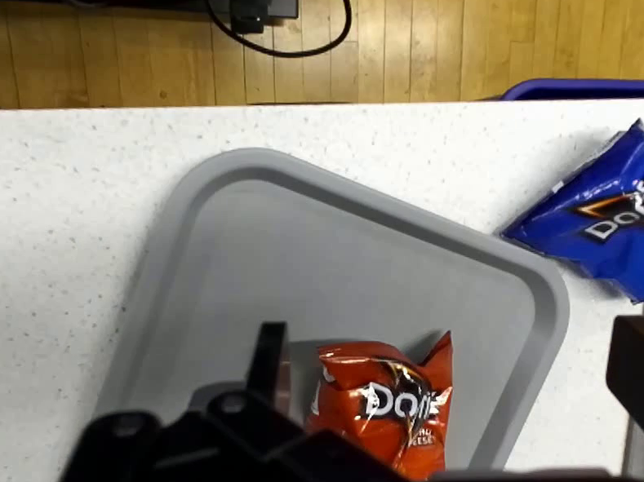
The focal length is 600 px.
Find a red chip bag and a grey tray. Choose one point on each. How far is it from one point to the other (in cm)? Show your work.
Red chip bag: at (381, 403), depth ≈ 37.1 cm
Grey tray: at (283, 244), depth ≈ 38.7 cm
Gap in the image plane ≈ 11.8 cm
Depth gap = 38.7 - 37.1 = 1.6 cm
Distance = sqrt(gap in the image plane^2 + depth gap^2) = sqrt(11.8^2 + 1.6^2) = 11.9 cm
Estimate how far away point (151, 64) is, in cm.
113.8
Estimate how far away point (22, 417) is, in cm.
37.1
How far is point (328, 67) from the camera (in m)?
1.229
